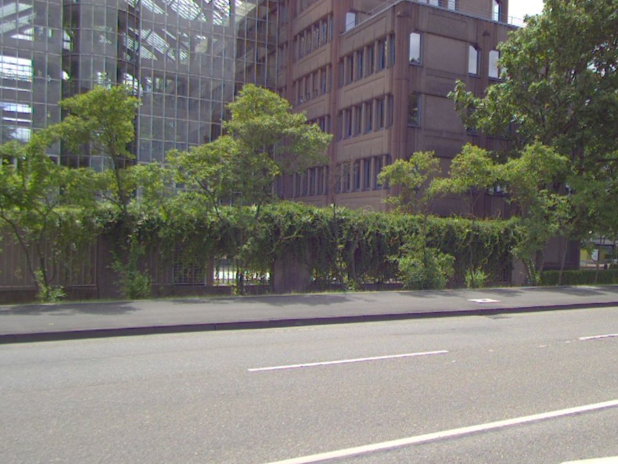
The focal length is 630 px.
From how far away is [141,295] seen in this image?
13.5 meters

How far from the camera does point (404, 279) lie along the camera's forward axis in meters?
17.6

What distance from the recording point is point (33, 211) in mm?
15237

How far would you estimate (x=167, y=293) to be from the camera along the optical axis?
45.6 feet

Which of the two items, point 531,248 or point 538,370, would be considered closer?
point 538,370

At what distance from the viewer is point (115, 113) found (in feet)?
44.8

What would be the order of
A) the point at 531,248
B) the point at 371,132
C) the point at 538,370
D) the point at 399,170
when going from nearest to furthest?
the point at 538,370 → the point at 399,170 → the point at 531,248 → the point at 371,132

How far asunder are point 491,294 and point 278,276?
6.15 m

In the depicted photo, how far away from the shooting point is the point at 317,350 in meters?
8.63

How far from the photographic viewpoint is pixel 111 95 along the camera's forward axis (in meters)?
13.5

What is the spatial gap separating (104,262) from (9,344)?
708 cm

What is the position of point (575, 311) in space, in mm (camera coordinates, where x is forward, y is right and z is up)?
(13590, 6011, -1713)

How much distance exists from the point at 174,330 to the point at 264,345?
82.2 inches

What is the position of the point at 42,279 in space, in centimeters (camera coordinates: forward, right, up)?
(1638, -667, -117)

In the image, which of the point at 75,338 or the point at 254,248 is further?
the point at 254,248

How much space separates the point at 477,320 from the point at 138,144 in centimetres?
4173

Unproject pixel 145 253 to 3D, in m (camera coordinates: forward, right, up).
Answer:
(17.40, -4.39, -0.56)

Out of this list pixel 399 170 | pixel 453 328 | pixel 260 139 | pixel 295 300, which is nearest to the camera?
pixel 453 328

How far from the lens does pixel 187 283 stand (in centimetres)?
1708

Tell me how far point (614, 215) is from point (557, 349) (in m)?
15.0

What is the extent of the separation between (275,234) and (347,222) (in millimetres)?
2362

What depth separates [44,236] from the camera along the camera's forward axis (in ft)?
53.2

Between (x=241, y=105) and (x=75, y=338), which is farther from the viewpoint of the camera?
(x=241, y=105)
